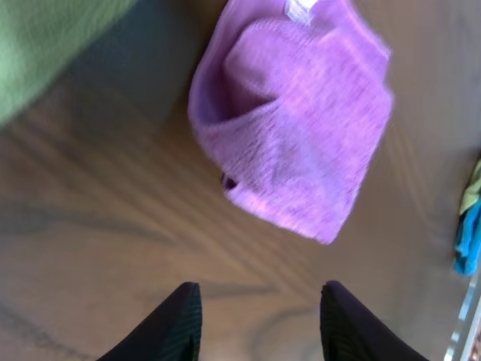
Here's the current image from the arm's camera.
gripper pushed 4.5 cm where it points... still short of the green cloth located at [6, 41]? No.
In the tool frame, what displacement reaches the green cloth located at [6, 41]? Left 0.063 m, up 0.068 m, forward 0.019 m.
